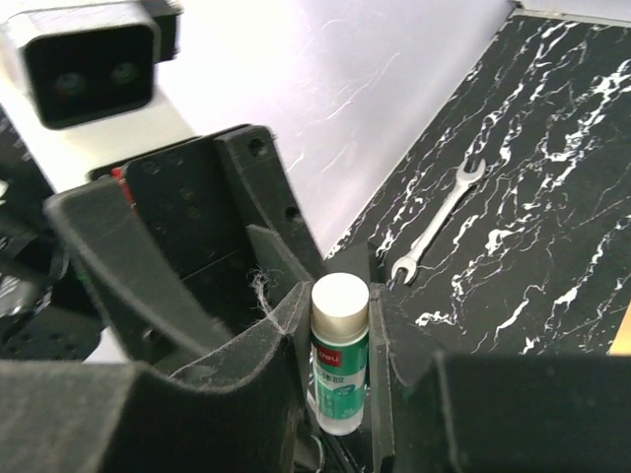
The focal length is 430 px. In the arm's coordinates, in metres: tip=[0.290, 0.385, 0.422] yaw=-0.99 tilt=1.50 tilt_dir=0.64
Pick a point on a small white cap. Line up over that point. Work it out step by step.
Small white cap: at (340, 290)
Going straight down, the gripper lands at: (612, 440)
Offset right in the image ≈ 0.016 m, ignoring height (the point only appears left of the landing spot because of the viewpoint)
Offset up in the image ≈ -0.013 m, ignoring height (the point only appears above the landing spot because of the viewpoint)
Image right, in the arm's axes = (cos(yaw), sin(yaw)) = (cos(-0.99), sin(-0.99)) = (0.549, -0.836)
Image up, in the arm's axes = (-sin(yaw), cos(yaw)) = (0.836, 0.549)
Move = offset right × image right + offset up × image up = 0.016 × (0.549, -0.836) + (-0.013) × (0.836, 0.549) = (-0.002, -0.021) m
New position = tip + move = (0.290, 0.385) + (-0.002, -0.021) = (0.288, 0.364) m
Length of the move = √((-0.002)² + (-0.021)²) = 0.021 m
Lined up to begin with (within 0.02 m)? 0.021 ≥ 0.02, so no
